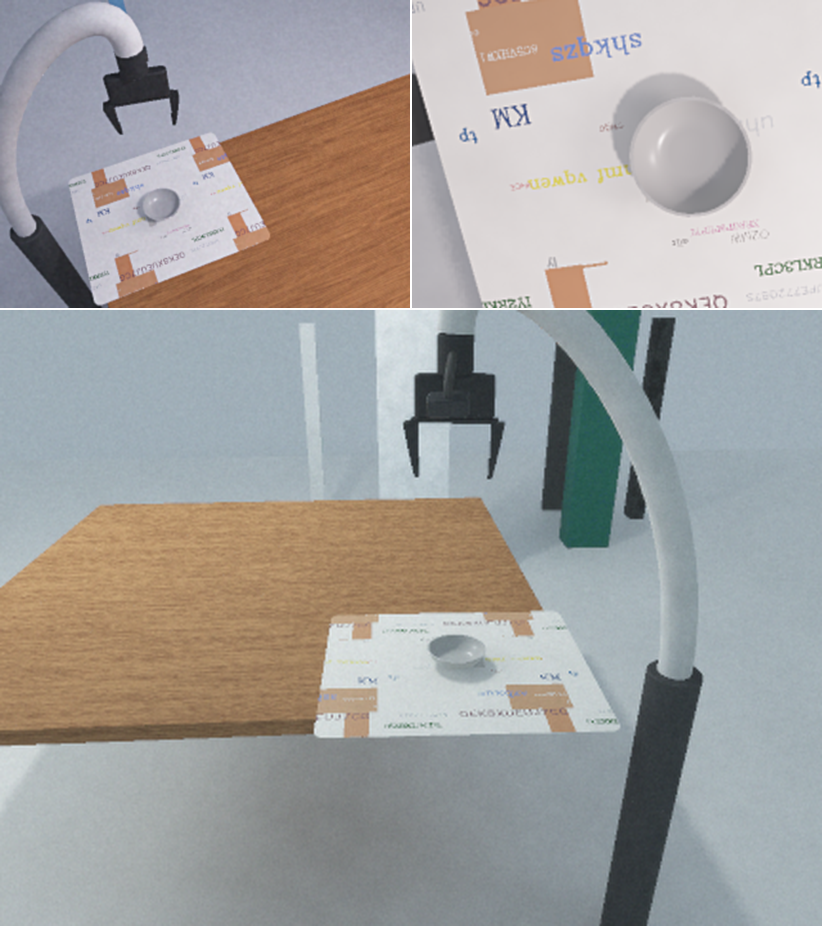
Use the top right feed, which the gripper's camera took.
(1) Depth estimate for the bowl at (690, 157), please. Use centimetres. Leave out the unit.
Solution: 43.8
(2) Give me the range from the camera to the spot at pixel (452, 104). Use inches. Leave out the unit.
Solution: 18.7
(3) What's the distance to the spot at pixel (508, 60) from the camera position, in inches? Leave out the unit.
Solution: 18.0
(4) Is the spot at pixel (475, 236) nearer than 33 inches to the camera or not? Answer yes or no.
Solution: yes
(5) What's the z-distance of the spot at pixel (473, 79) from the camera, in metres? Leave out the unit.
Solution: 0.468
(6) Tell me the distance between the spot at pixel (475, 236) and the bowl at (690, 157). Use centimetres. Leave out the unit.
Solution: 22.2
